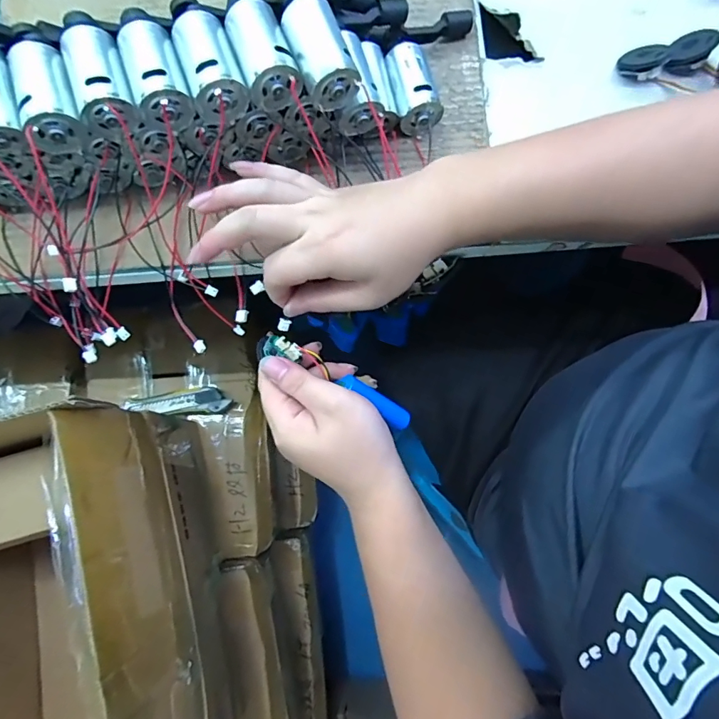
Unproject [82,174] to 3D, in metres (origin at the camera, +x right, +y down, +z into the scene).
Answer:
(-0.215, -0.144, 0.336)

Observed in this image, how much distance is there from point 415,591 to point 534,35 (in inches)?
19.85

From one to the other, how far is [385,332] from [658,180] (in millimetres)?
283

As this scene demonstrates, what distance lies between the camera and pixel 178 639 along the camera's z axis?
0.372 m

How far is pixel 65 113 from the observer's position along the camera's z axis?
269mm

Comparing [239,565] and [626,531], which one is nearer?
[626,531]

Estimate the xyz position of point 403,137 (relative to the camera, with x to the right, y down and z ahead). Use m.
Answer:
(0.037, -0.185, 0.367)

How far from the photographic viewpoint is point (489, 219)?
0.277 meters

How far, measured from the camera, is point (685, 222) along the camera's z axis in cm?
28.7

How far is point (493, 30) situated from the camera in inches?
14.64

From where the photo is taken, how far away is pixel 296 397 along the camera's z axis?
1.019 ft

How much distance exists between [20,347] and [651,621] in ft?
2.339

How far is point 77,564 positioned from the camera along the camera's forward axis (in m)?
0.302

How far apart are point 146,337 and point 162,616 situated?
13.94 inches

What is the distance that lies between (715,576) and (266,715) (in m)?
0.522

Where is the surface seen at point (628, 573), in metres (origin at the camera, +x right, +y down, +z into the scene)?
(0.130, 0.104, 0.222)

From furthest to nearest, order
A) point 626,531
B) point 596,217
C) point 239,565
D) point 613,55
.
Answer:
1. point 239,565
2. point 613,55
3. point 596,217
4. point 626,531

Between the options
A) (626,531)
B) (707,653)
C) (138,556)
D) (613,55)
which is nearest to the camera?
(707,653)

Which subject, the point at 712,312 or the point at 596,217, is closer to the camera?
the point at 596,217

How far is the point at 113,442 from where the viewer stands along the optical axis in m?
0.366

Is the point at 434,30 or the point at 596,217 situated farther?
the point at 434,30

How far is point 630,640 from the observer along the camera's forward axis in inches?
8.09

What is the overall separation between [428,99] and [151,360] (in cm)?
46.4
